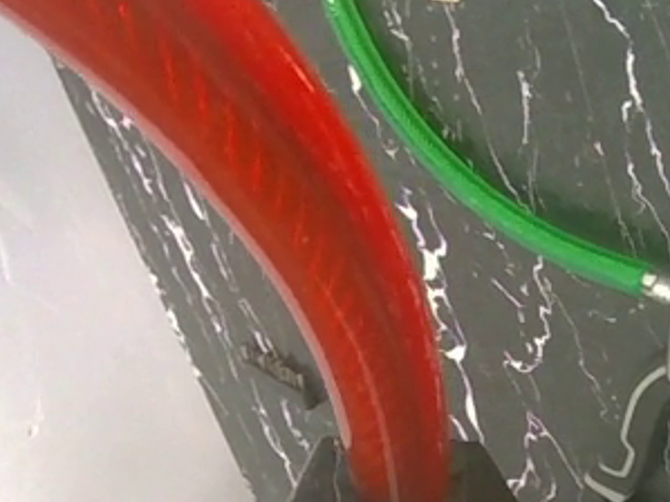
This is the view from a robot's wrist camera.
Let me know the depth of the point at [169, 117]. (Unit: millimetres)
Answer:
81
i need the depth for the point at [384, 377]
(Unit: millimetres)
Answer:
101
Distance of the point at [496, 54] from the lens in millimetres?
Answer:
347
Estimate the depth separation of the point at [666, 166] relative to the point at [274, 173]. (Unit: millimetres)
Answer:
217
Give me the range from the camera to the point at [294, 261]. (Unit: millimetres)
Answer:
91
